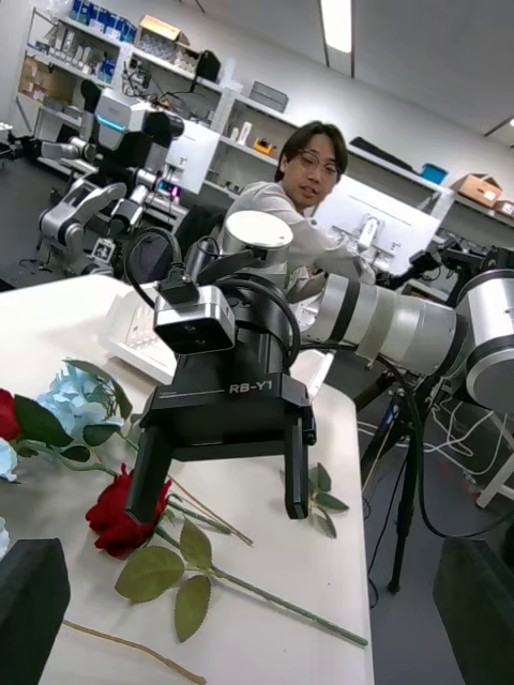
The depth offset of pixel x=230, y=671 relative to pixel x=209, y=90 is -205.3 inches.
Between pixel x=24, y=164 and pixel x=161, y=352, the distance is 248.9 inches.
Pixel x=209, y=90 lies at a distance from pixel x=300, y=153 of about 208.8 inches.
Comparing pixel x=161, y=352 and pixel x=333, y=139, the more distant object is pixel x=333, y=139.
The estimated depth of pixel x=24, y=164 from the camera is 227.1 inches.
